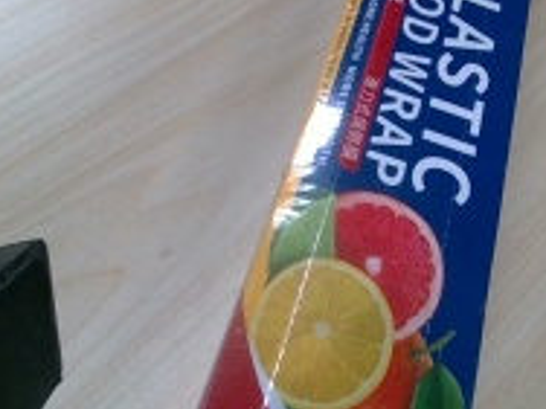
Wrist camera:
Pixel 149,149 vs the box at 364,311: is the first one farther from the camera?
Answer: yes
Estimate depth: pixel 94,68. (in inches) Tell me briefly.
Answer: Pixel 94,68 sits about 8.8 inches away.
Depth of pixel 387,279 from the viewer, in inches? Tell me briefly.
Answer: I'd say 5.2 inches.
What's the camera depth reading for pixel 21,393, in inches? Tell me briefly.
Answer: It's 3.2 inches away.
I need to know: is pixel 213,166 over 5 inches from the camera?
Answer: yes
